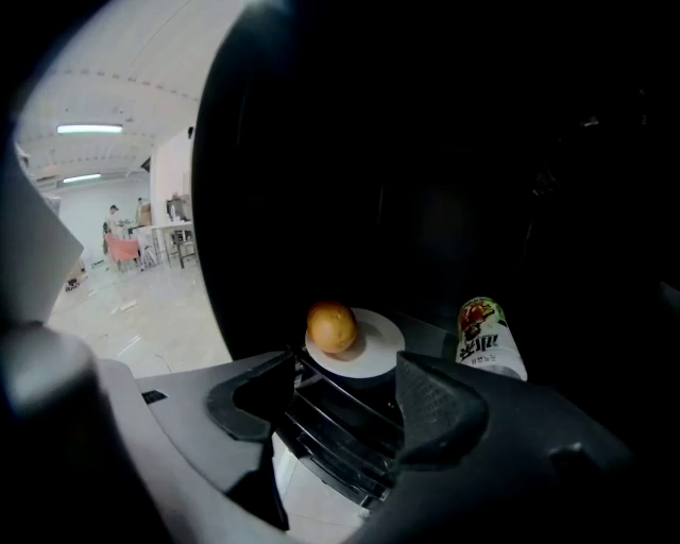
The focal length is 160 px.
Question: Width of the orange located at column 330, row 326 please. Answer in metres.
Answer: Best guess: 0.066 metres.

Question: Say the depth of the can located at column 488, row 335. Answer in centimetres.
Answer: Depth: 14.7 centimetres.

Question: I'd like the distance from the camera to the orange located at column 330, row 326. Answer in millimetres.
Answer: 190 millimetres.

